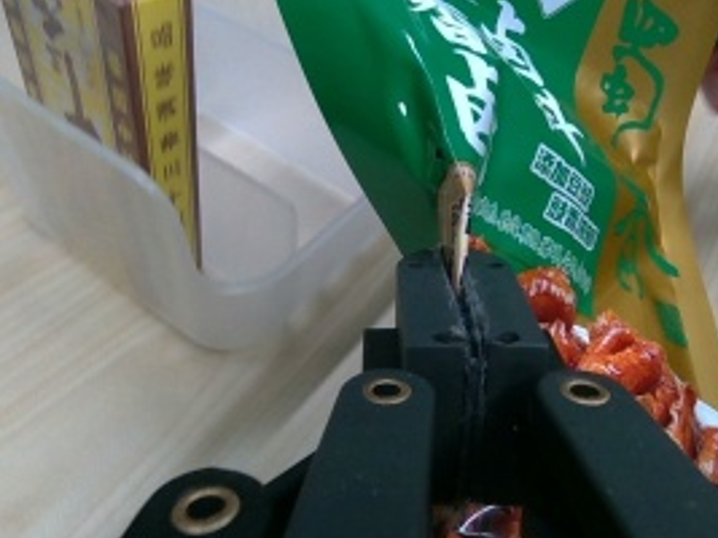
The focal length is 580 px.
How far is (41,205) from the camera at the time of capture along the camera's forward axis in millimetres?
228

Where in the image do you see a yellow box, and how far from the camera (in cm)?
[116, 71], 16.4 cm

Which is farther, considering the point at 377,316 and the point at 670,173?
the point at 377,316

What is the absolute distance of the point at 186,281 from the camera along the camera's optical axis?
186 millimetres

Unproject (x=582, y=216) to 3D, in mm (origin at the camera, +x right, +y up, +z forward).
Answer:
(54, 13, 138)

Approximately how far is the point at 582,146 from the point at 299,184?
18.1 cm

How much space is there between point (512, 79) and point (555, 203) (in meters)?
0.031

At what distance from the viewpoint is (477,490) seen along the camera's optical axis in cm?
7.9

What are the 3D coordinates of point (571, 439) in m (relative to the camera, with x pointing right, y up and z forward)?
(0.023, -0.018, 0.061)

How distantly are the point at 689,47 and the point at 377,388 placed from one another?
0.142 meters

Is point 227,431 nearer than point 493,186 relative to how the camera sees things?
No

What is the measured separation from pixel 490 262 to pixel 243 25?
21.6 centimetres

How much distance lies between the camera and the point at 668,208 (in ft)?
0.532

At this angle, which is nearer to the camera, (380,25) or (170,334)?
(380,25)

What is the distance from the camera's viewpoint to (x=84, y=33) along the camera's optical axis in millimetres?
163

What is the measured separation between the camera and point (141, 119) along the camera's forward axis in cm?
17.3

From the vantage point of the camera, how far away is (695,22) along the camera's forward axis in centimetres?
15.0

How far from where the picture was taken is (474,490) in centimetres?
7.9
